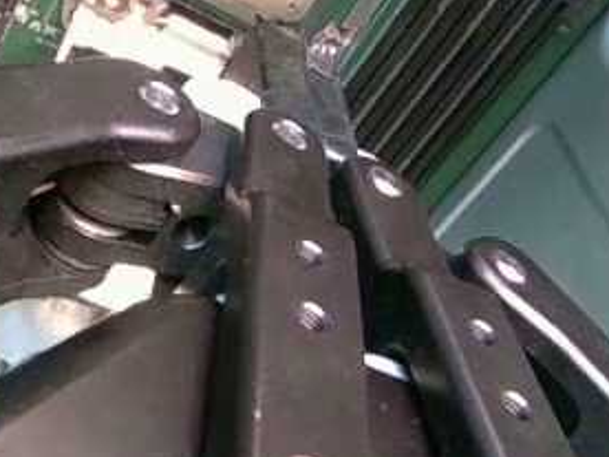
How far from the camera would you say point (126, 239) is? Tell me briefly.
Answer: 4.3 inches or so.
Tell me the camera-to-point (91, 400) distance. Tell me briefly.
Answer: Roughly 2.7 inches from the viewpoint.
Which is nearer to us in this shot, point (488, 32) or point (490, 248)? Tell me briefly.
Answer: It's point (490, 248).
